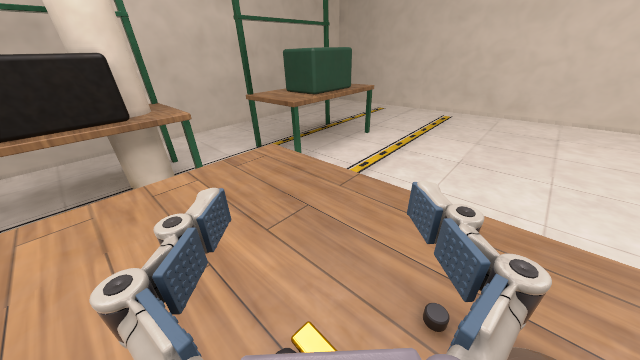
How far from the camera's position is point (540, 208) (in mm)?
1905

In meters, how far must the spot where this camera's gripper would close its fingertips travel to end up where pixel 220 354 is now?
0.306

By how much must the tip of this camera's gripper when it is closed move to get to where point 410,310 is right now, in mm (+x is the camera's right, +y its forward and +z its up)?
(136, 214, -184)

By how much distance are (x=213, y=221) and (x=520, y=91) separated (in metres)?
5.445

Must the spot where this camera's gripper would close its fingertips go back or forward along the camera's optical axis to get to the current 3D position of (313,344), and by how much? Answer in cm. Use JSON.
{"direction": "forward", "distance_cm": 10.4}

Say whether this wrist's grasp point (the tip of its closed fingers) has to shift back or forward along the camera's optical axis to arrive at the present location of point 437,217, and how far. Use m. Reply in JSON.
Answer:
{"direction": "back", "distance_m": 0.027}

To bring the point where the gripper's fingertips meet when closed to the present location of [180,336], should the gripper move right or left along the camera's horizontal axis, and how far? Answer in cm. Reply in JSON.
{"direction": "left", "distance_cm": 3.7}

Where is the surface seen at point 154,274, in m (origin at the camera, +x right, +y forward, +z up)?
(-0.057, 0.081, -0.032)

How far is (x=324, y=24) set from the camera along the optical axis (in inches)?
139.24

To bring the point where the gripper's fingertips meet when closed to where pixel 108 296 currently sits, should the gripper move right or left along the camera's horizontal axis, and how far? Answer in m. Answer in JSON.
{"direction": "left", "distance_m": 0.065}

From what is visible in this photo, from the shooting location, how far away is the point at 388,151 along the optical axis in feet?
9.992

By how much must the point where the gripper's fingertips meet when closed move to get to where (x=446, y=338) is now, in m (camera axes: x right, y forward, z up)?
(0.171, 0.179, -0.202)

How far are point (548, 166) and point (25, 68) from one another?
176.94 inches

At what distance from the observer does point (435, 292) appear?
37.9cm

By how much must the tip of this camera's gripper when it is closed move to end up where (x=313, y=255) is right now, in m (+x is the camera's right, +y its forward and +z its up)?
(-0.012, 0.317, -0.134)

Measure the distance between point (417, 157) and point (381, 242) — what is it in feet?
8.724

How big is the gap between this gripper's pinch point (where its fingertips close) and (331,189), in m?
0.536

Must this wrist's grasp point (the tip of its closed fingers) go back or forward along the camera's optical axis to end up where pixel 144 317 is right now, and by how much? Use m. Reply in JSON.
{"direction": "back", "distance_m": 0.072}

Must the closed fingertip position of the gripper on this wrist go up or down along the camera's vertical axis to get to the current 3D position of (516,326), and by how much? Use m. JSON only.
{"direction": "down", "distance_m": 0.032}

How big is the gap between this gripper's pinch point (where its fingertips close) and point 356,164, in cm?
261.8
